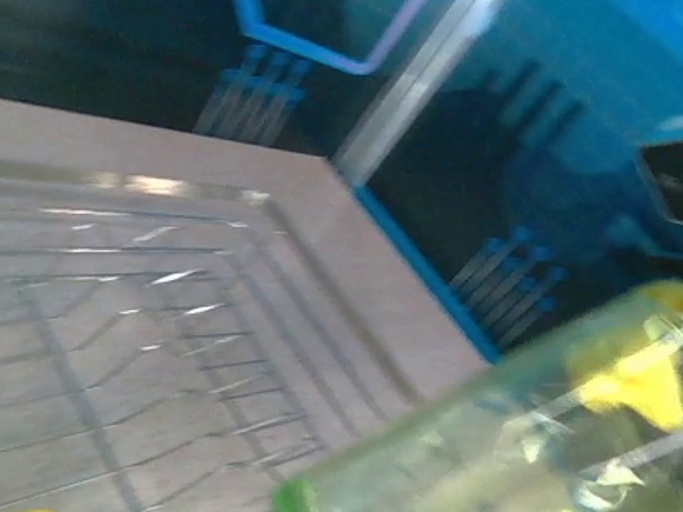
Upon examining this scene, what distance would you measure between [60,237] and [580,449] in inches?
19.18

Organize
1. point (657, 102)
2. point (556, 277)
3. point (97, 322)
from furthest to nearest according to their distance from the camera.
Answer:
point (556, 277) → point (657, 102) → point (97, 322)

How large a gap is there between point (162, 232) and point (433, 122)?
0.474 meters

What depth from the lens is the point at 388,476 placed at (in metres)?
0.190

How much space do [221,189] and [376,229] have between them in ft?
0.857

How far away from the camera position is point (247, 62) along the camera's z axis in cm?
78.8

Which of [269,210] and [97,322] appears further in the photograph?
[269,210]

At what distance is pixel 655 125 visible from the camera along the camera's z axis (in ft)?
2.493

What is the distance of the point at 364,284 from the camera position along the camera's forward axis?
31.09 inches

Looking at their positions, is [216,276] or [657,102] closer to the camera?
[216,276]

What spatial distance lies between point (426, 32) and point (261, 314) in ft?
1.679

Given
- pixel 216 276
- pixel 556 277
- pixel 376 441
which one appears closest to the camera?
pixel 376 441

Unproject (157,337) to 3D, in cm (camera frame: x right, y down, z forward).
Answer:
(-14.8, 6.7, 52.9)

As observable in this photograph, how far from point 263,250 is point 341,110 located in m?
0.323

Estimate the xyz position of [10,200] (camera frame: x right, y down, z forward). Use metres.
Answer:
(-0.270, -0.044, 0.551)

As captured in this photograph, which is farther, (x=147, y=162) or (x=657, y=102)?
(x=657, y=102)

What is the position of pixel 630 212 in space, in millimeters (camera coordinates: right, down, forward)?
(352, -53, 777)

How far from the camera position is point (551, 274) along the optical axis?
83.8cm

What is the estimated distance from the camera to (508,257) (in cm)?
87.7

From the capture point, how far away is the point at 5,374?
0.427 meters

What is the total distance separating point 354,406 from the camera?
607 millimetres

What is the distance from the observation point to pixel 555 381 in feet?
0.606

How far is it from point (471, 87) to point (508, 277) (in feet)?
0.887
